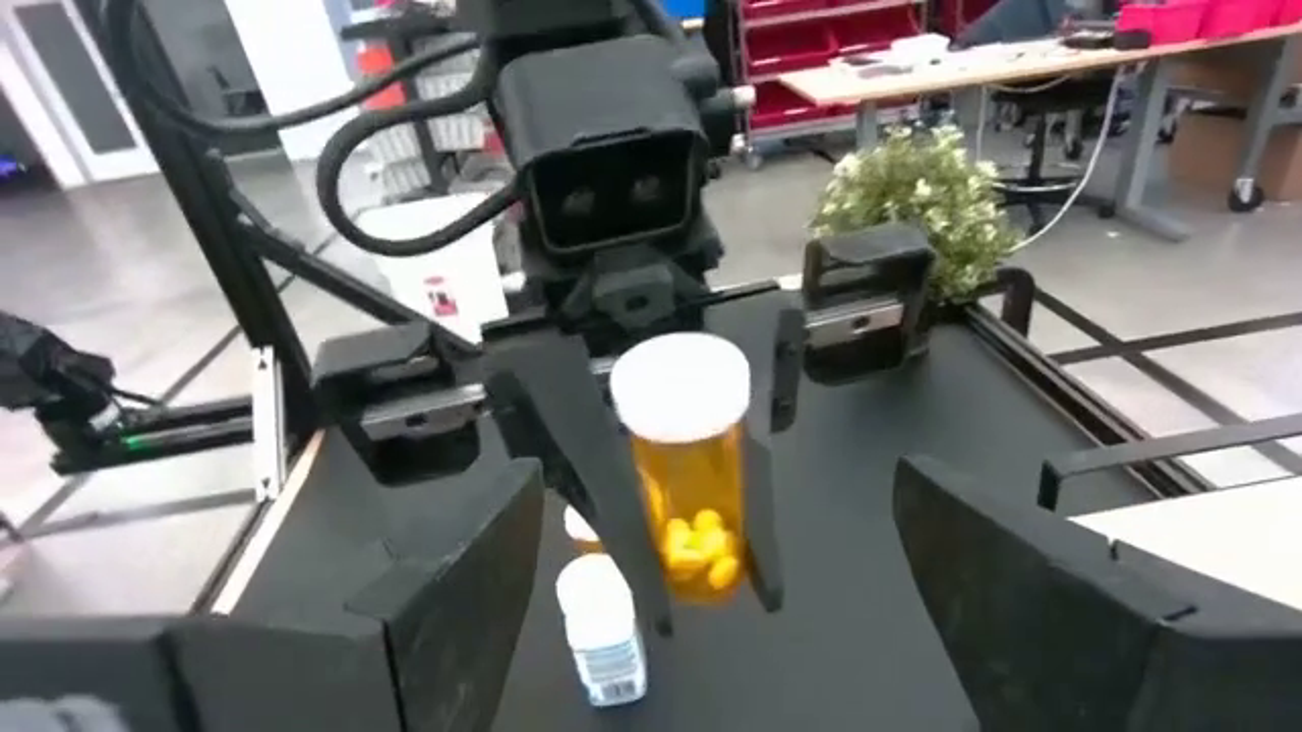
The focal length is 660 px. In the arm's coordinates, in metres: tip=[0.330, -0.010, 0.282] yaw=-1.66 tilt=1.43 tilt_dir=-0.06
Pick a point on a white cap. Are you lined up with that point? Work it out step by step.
White cap: at (680, 377)
Going straight down, the gripper lands: below the picture
Error right in the picture ~ -0.004 m
Error up in the picture ~ 0.022 m
Picture right, in the arm's axes = (cos(yaw), sin(yaw)) = (cos(-1.66), sin(-1.66)) = (-0.089, -0.996)
Picture up, in the arm's axes = (-sin(yaw), cos(yaw)) = (0.996, -0.089)
Move = error right * picture right + error up * picture up = -0.004 * (-0.089, -0.996) + 0.022 * (0.996, -0.089) = (0.022, 0.002) m
New position = tip + move = (0.330, -0.010) + (0.022, 0.002) = (0.352, -0.008) m
Distance to move = sqrt(0.022**2 + 0.002**2) = 0.022 m
Lined up (within 0.02 m)? 0.022 >= 0.02, so no
